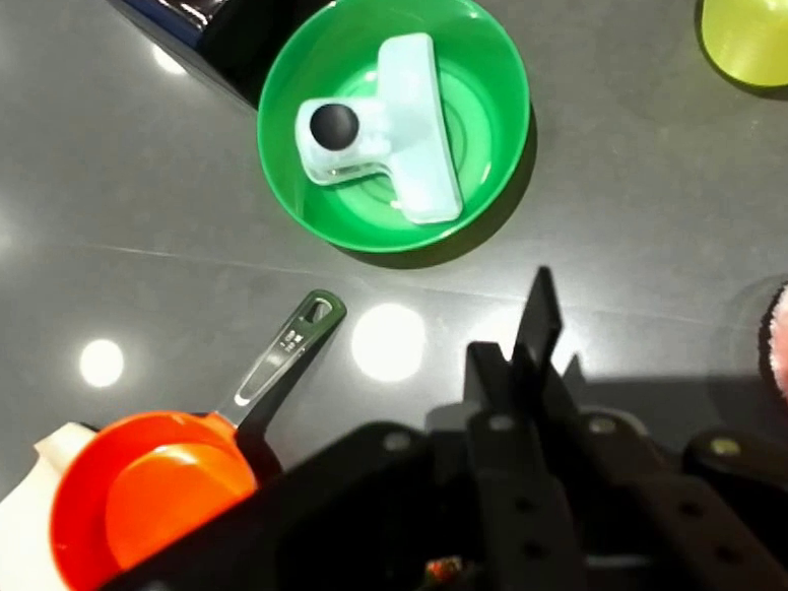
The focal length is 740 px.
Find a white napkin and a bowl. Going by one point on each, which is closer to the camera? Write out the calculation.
White napkin: at (9, 535), depth ≈ 40.7 cm
Bowl: at (325, 66), depth ≈ 35.7 cm
Compare the depths: 35.7 < 40.7
Answer: bowl
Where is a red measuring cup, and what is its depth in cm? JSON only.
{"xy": [158, 474], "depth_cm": 37.5}
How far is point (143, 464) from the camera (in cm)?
37.6
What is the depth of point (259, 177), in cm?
39.0
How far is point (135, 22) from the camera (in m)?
0.41
